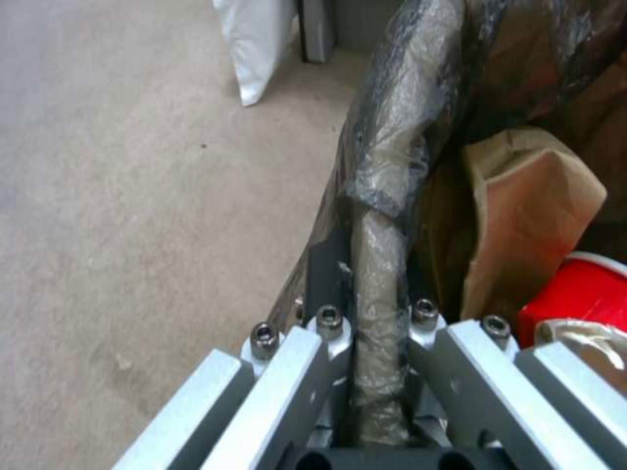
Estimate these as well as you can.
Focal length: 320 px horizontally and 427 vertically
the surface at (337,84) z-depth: 33.1 inches.
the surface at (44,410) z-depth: 19.8 inches.
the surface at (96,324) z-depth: 22.3 inches.
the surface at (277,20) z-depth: 30.3 inches.
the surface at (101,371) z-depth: 20.6 inches.
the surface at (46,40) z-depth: 44.1 inches.
